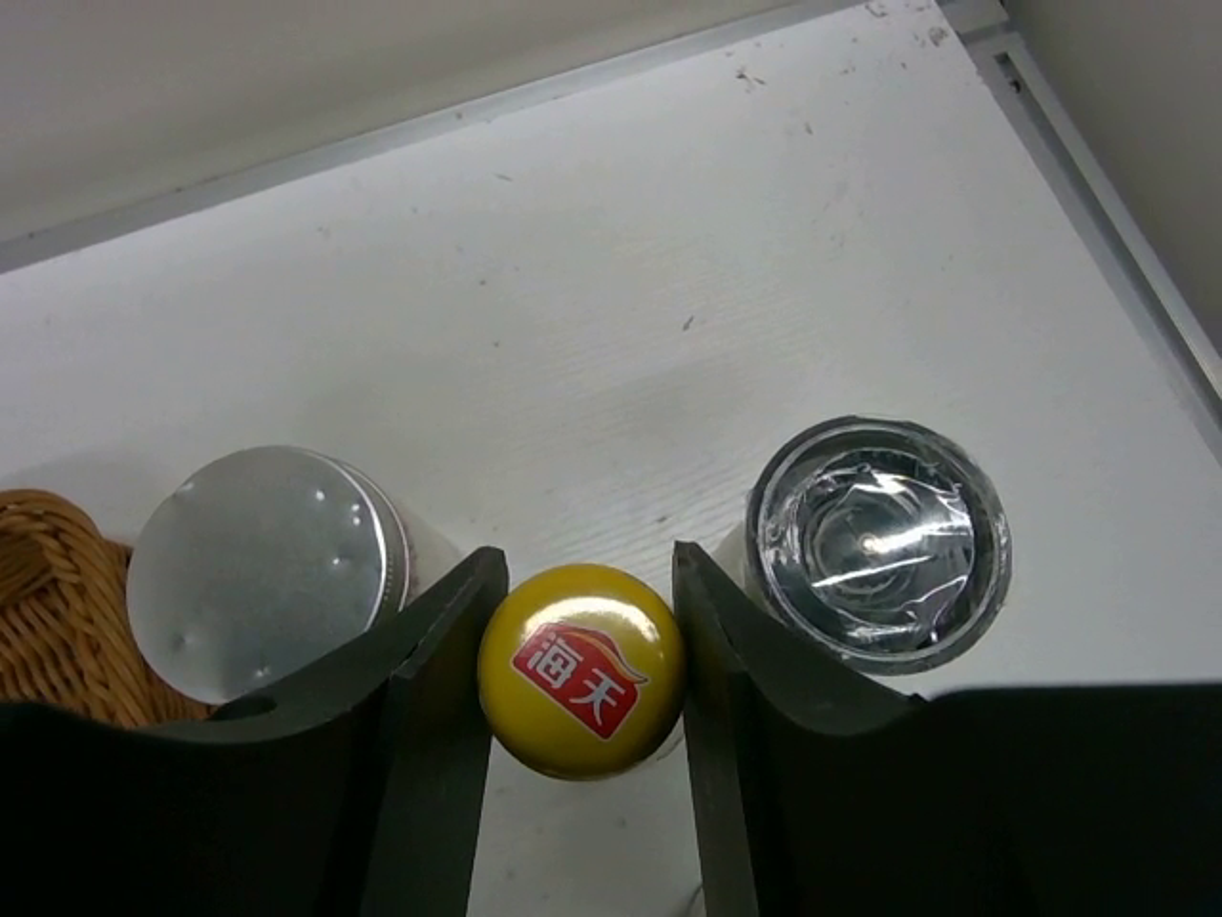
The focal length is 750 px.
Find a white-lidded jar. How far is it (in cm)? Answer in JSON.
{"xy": [277, 554], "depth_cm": 16.3}
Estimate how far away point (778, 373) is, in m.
0.331
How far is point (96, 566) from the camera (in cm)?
25.0
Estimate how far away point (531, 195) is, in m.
0.359
